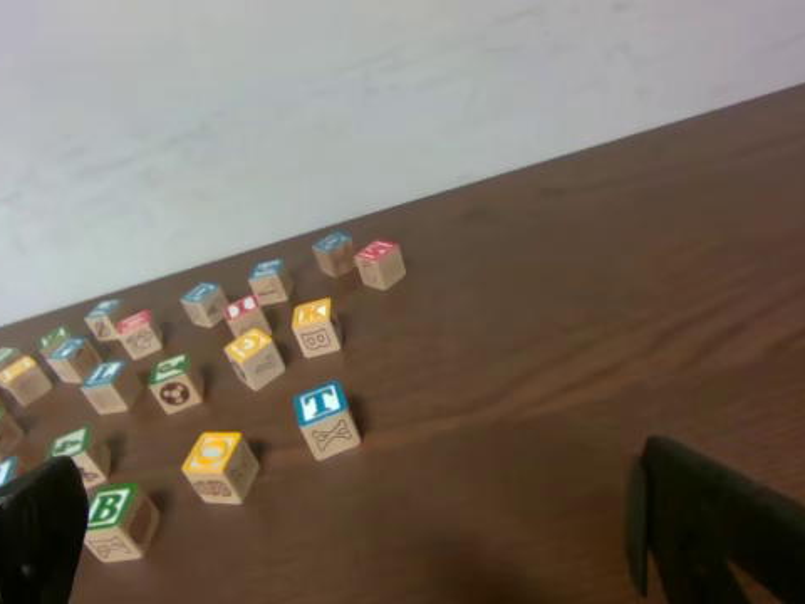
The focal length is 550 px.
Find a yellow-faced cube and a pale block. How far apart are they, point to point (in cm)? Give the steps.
Yellow-faced cube: pixel (220, 468), depth: about 30.8 cm
Pale block: pixel (123, 512), depth: about 30.3 cm
Gap across the image: about 5.8 cm
Depth gap = 30.8 - 30.3 = 0.5 cm
Distance = sqrt(gap across the image^2 + depth gap^2) = sqrt(5.8^2 + 0.5^2) = 5.8 cm
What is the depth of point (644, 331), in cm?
33.8
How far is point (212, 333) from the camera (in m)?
0.501
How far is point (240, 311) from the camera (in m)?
0.452
